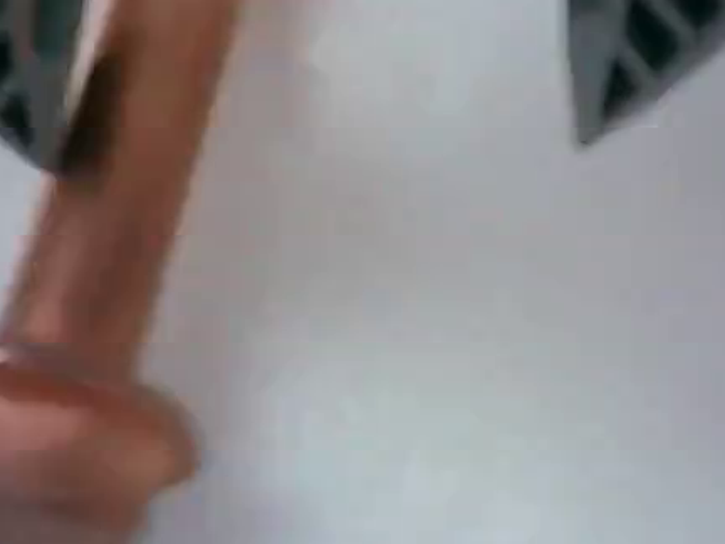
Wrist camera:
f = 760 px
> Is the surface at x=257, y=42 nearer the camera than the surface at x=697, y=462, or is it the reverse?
surface at x=257, y=42
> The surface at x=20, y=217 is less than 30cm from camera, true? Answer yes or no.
yes
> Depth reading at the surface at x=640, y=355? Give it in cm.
18.2
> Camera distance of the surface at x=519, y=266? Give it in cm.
17.6
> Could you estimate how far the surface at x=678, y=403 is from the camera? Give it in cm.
18.6
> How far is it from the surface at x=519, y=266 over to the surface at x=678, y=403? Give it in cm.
5.2
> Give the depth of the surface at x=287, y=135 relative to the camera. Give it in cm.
16.8
